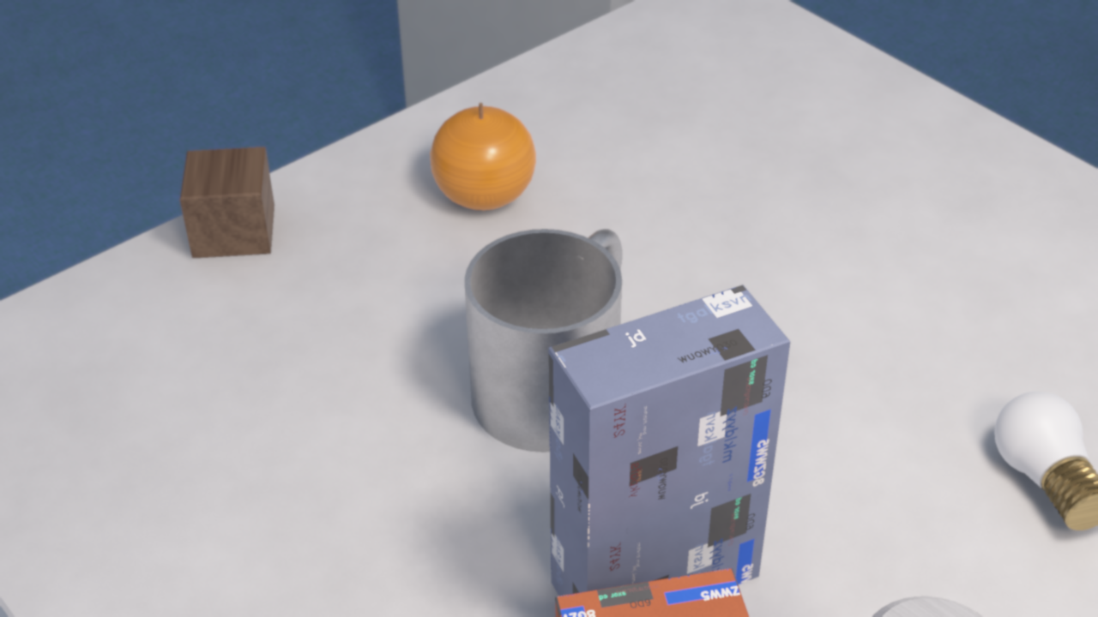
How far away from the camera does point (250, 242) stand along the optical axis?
0.903 meters

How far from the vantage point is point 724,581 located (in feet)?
2.127

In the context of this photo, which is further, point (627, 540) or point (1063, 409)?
point (1063, 409)

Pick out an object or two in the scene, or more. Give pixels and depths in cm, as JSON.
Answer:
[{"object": "cube", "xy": [227, 202], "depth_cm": 88.2}, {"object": "box", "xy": [665, 444], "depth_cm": 64.0}]

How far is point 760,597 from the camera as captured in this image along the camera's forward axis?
2.387 ft

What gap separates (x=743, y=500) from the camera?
2.262ft

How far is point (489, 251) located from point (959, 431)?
0.258 m

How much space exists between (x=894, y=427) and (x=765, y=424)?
0.556 feet

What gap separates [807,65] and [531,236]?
1.110ft

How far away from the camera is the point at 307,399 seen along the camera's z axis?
824mm

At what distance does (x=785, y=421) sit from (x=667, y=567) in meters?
0.144

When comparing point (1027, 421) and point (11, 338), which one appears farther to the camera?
point (11, 338)

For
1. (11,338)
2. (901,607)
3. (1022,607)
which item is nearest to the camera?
(901,607)

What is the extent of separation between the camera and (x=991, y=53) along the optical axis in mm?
2667

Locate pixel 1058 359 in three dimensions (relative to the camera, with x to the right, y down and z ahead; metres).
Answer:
(0.273, 0.027, 0.842)

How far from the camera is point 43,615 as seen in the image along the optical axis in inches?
28.47

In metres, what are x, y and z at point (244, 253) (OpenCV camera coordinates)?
(-0.176, -0.032, 0.908)

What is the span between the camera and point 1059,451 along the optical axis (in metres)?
0.748
